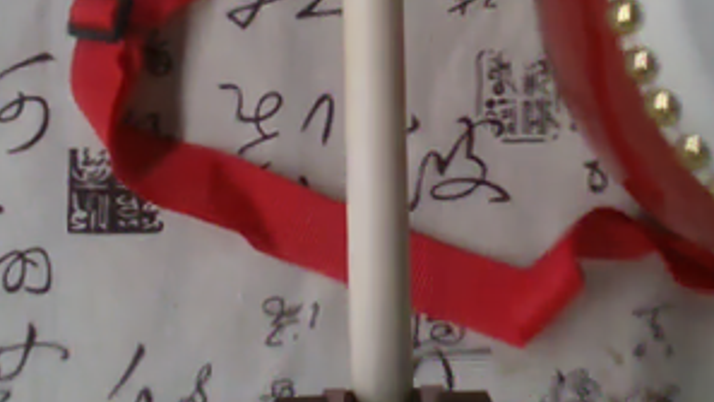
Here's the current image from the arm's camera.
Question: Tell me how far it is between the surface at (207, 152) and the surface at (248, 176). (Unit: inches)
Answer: 0.6 inches

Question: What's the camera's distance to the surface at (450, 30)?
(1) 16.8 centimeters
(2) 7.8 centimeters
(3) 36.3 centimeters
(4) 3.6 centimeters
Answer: 3

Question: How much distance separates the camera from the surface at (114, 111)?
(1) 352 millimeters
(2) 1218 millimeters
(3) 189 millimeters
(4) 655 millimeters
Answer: 1

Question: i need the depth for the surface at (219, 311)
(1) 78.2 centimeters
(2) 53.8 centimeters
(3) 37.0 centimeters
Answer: 3

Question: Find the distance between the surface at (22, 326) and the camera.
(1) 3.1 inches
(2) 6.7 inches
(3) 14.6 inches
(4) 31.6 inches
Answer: 3

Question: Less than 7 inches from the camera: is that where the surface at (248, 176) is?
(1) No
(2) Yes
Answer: 1

